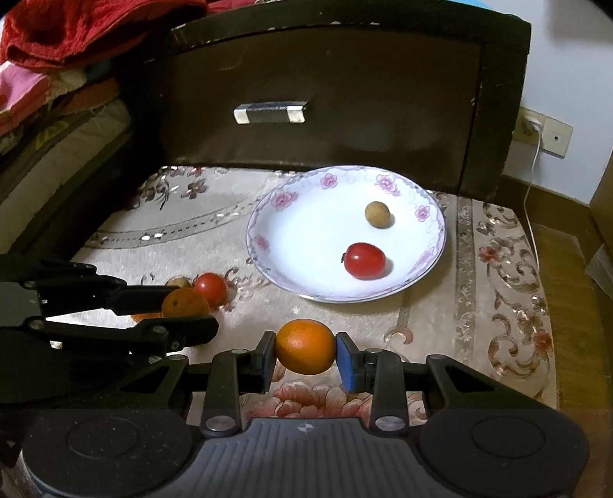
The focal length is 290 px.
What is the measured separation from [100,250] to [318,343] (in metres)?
0.356

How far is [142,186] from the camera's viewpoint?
424 millimetres

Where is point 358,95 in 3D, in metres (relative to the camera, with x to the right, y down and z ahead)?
(0.054, -0.163, 0.271)

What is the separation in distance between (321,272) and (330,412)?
119mm

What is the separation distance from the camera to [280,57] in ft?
0.865

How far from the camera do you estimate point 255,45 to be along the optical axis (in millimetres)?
258

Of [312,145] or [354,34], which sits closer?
[354,34]

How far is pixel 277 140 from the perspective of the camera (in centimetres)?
34.9

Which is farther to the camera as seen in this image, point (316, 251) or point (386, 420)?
point (316, 251)

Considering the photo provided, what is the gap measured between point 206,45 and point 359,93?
0.635ft

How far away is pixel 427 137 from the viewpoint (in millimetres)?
276

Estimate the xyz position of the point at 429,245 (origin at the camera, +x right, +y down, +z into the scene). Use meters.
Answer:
(0.105, -0.004, 0.231)

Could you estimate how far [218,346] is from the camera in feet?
0.728

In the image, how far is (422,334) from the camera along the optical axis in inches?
8.00

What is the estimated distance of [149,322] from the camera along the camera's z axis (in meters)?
0.119

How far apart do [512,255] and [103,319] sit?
43.4cm

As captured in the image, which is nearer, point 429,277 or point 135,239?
point 429,277

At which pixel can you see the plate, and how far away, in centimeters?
(290, 197), 30.9 centimeters

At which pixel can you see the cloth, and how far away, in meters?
(423, 325), 0.208 meters
